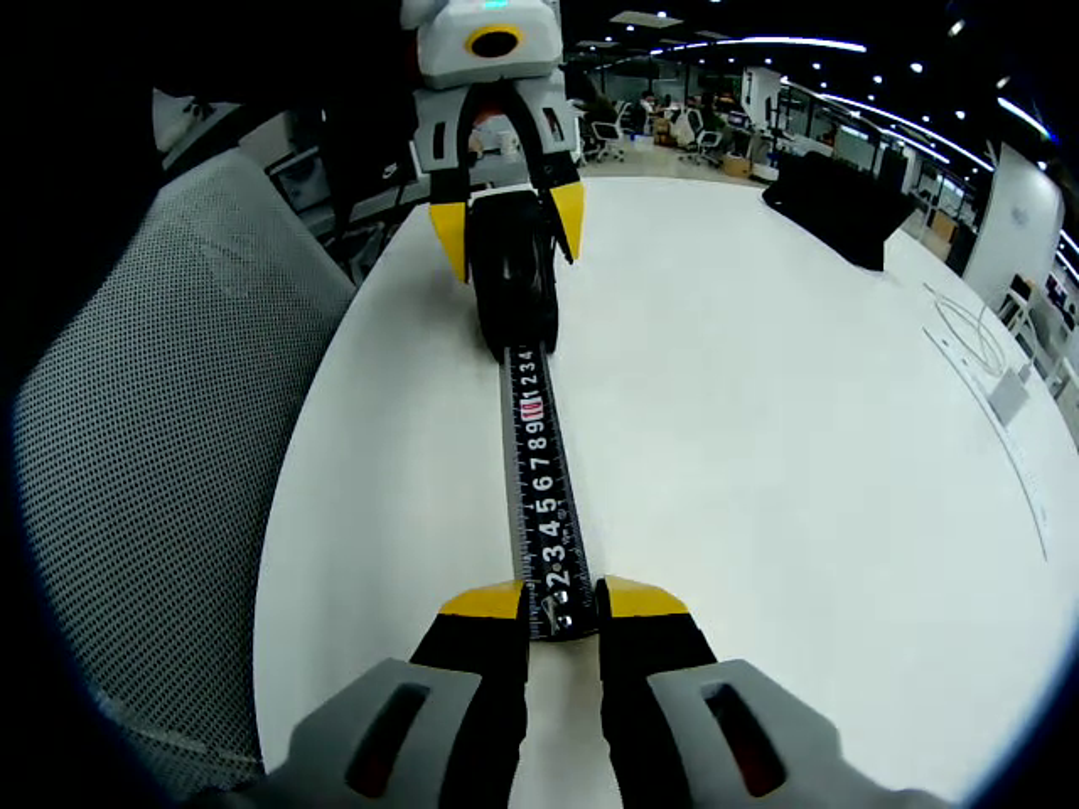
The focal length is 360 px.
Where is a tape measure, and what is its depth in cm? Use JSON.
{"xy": [552, 563], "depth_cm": 12.3}
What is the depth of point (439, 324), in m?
0.24
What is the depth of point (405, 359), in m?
0.22
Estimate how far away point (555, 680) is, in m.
0.10
